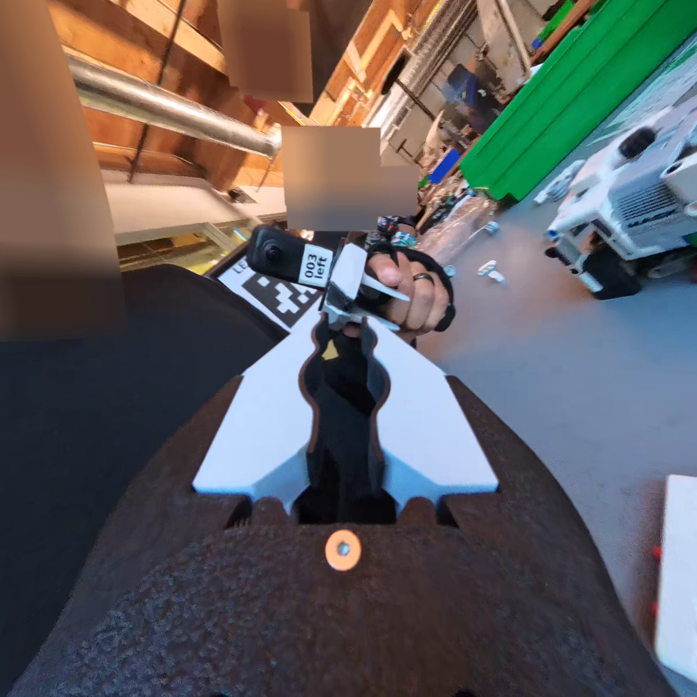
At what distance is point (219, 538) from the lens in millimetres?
51

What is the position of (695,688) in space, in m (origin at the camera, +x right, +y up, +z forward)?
(0.091, -0.089, 0.076)

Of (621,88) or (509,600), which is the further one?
(621,88)

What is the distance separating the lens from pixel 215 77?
3.326m

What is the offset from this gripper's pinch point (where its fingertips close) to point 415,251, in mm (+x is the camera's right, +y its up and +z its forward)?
(67, 81, 137)

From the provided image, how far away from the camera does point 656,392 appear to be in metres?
0.129

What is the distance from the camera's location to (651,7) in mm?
337

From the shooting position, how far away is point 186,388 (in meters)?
0.240

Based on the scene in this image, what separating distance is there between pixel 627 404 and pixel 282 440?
0.158 meters

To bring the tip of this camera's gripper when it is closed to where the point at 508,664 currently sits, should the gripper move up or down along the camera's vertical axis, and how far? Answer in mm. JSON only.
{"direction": "down", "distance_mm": 57}

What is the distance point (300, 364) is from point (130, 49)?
3.905m

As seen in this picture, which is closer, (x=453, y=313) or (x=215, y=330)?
(x=453, y=313)

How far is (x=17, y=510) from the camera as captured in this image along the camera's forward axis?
0.157m

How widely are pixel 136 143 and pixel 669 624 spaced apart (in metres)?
4.321

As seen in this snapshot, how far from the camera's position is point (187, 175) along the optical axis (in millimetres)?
3685

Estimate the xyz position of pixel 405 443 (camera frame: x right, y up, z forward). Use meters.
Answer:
(0.014, -0.024, 0.073)

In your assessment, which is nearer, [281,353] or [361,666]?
[361,666]

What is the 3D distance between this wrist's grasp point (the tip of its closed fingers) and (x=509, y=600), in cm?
12.3

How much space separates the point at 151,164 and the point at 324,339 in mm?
4226

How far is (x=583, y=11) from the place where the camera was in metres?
2.167

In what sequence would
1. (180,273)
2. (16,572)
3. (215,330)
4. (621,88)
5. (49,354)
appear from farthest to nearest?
(621,88) > (180,273) > (215,330) > (49,354) > (16,572)

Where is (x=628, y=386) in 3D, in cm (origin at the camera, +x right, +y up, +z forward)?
(13.5, -1.8, 14.1)

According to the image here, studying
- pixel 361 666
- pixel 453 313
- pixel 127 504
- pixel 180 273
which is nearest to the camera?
pixel 361 666

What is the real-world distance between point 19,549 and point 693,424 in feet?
1.021

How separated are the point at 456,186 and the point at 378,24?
5.868 metres

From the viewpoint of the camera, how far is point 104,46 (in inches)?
90.51

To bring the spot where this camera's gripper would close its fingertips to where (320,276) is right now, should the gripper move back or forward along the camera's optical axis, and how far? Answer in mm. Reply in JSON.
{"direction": "forward", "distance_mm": 154}
